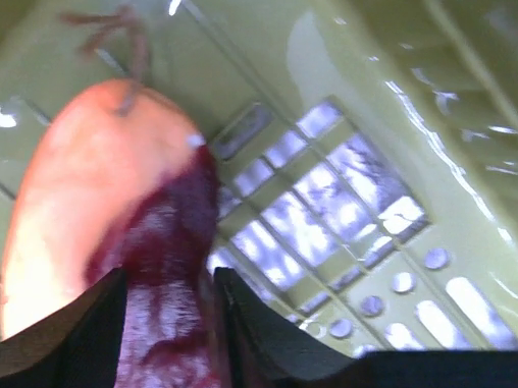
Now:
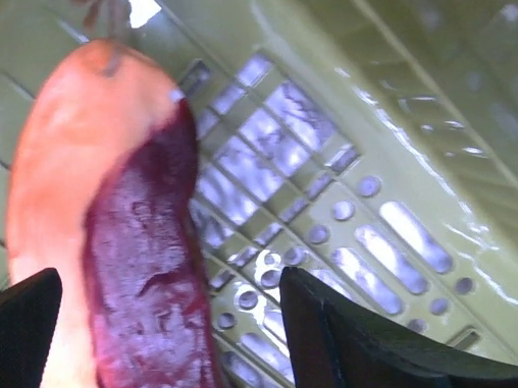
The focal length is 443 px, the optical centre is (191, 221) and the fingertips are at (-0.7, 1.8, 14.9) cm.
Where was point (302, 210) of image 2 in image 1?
[356, 279]
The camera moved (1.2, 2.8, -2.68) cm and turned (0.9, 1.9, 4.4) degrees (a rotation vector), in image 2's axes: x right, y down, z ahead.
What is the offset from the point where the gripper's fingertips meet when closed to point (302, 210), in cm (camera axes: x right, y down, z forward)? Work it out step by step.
In image 1: (356, 279)
Lens distortion: small
Corrected for the turn = (356, 279) rotated by (-0.9, -1.9, -4.4) degrees = (344, 273)
Shift in y = 273 - 210 = 63 px
Pixels from centre = 273 - 221 = 52 px
Depth = (focal length * move down - pixels from centre * move ahead) / shift = (443 * 2.8 - 52 * (-2.68)) / 63 = (1240.4 - (-139.36)) / 63 = 1379.76 / 63 = 21.9 cm
Right of the camera = (x - centre x) * depth / focal length = (302 - 191) * 21.9 / 443 = 5.5 cm
Down from the camera = (y - centre y) * depth / focal length = (210 - 221) * 21.9 / 443 = -0.5 cm
Offset = (right, down, depth) - fingertips = (5.5, -0.5, 21.9) - (-0.7, 1.8, 14.9) = (6.2, -2.3, 7.0) cm
Is that point where the fingertips would close? no
